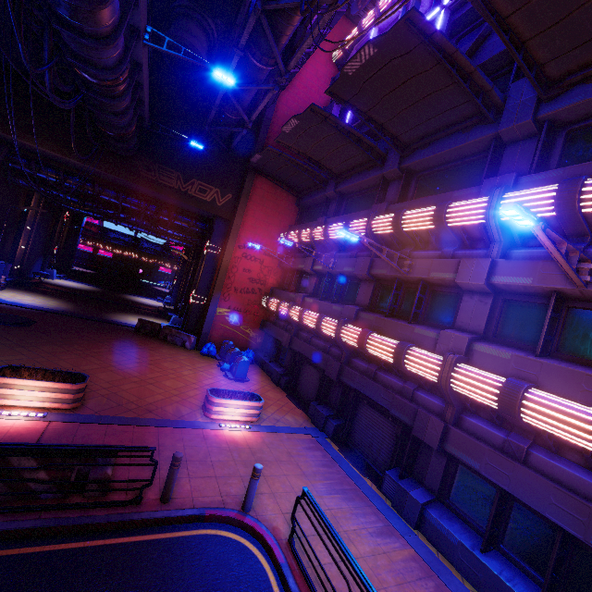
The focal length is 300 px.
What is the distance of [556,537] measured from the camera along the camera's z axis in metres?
5.84

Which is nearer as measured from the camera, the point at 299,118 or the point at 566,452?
the point at 566,452

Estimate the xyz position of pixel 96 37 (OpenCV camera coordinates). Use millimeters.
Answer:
(-5635, -7308, 8367)

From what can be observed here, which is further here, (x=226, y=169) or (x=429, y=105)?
(x=226, y=169)

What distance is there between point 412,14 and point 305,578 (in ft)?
41.6

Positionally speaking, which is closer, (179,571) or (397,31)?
(179,571)

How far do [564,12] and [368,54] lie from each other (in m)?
4.41

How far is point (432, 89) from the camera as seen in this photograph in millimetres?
9297

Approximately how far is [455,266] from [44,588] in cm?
1127

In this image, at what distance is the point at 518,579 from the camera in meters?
6.29

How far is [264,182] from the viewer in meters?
20.4

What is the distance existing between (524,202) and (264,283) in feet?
52.9

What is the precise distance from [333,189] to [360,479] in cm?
1423

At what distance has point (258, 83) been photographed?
1384 centimetres

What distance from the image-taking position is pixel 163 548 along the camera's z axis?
5.71 meters

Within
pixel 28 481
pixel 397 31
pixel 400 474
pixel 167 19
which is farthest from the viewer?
pixel 167 19

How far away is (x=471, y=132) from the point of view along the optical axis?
988 cm

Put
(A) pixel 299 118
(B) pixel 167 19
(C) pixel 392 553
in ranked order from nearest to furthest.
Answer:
(C) pixel 392 553 < (A) pixel 299 118 < (B) pixel 167 19

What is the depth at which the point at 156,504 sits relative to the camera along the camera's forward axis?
646 centimetres

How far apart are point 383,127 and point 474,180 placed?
13.6 feet

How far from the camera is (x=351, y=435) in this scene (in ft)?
39.0

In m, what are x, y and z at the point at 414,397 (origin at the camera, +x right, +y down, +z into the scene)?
(3.82, 3.26, 9.52)

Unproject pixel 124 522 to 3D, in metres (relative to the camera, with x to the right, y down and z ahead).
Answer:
(-3.40, 4.49, 5.87)
